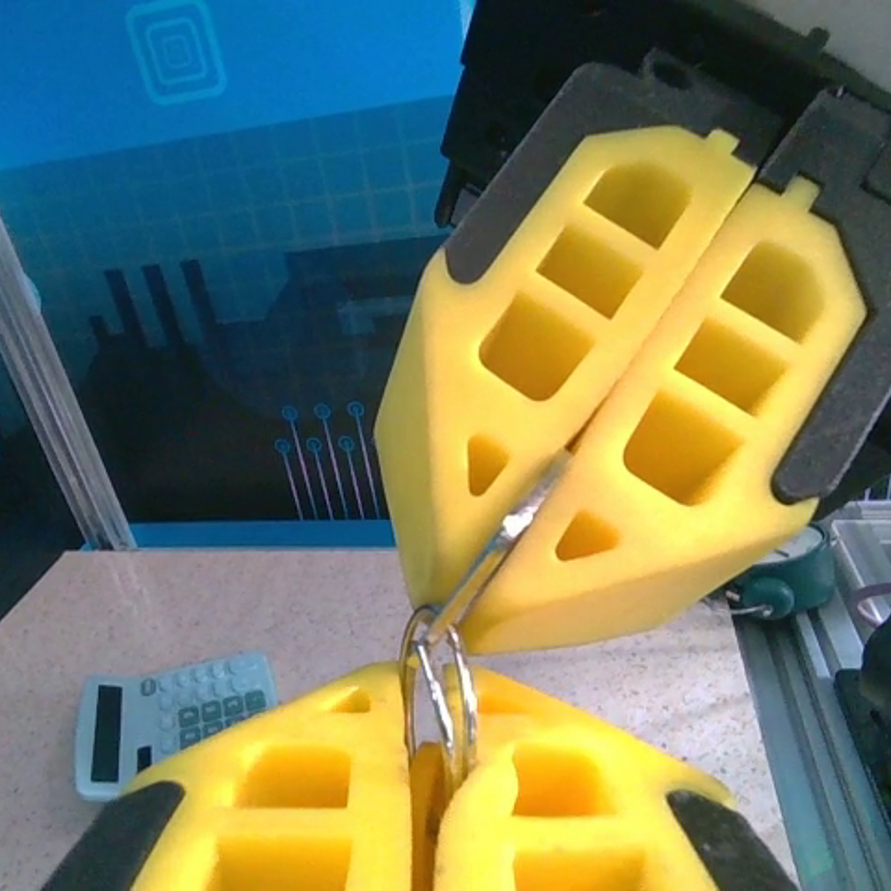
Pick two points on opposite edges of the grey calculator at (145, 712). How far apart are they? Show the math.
Actual span ≈ 15.2 cm
Edges: (75, 753), (252, 651)
Span in the image = √((252 − 75)² + (753 − 651)²) = 204 px
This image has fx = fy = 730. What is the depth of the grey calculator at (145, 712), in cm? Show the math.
Depth = focal length × actual span ÷ span in the image = 730 × 15.2 ÷ 204 = 54.4 cm
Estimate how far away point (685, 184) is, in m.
0.084
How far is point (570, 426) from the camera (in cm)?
7.7
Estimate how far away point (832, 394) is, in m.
0.078
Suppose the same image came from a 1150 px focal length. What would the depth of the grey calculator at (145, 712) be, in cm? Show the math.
Depth = focal length × actual span ÷ span in the image = 1150 × 15.2 ÷ 204 = 85.7 cm
